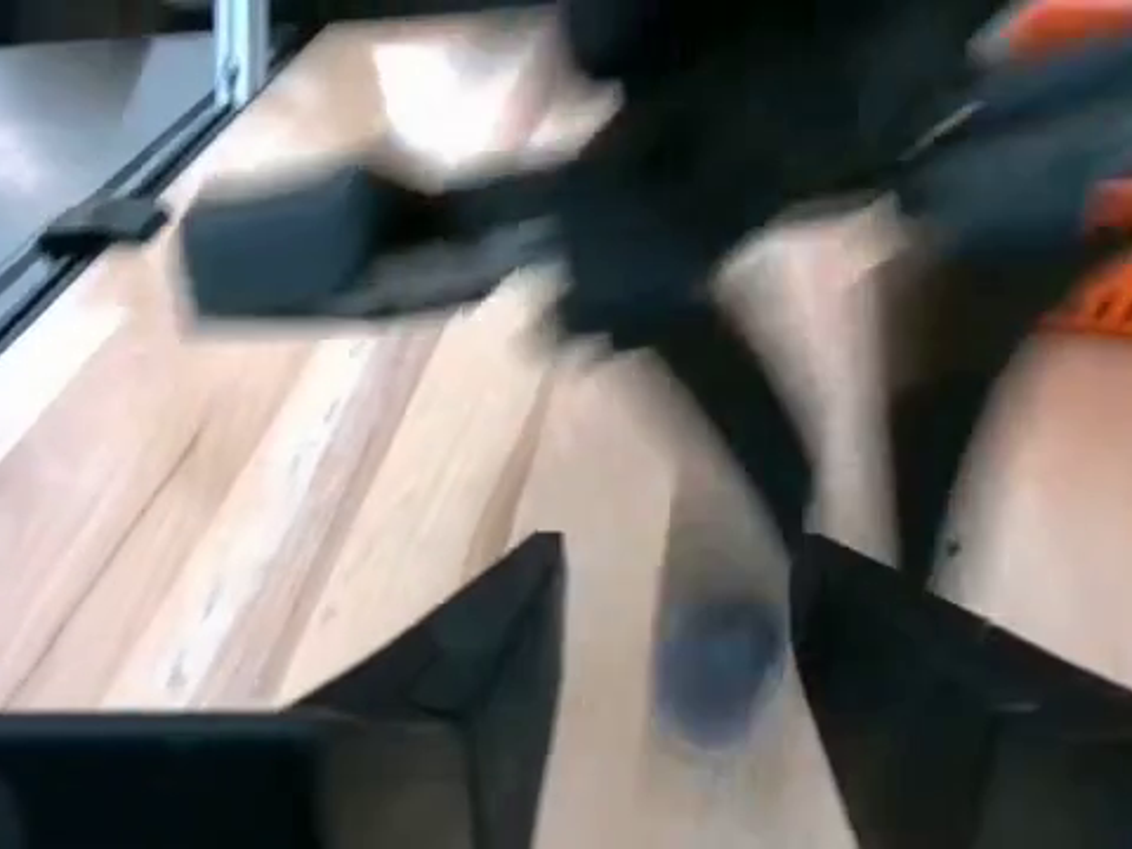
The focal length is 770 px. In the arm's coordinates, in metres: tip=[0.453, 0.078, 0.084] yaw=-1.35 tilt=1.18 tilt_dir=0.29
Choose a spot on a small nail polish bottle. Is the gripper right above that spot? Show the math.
Small nail polish bottle: at (720, 668)
Where the gripper would land: (704, 778)
Error right in the image ≈ 0.005 m
Error up in the image ≈ 0.024 m
Image right, in the arm's axes = (cos(yaw), sin(yaw)) = (cos(-1.35), sin(-1.35)) = (0.219, -0.976)
Image up, in the arm's axes = (-sin(yaw), cos(yaw)) = (0.976, 0.219)
Move = error right × image right + error up × image up = 0.005 × (0.219, -0.976) + 0.024 × (0.976, 0.219) = (0.025, 0.000) m
Target = tip + move = (0.453, 0.078) + (0.025, 0.000) = (0.478, 0.078) m
Length of the move = √(0.025² + 0.000²) = 0.025 m
Lined up (within 0.02 m)? 0.025 ≥ 0.02, so no
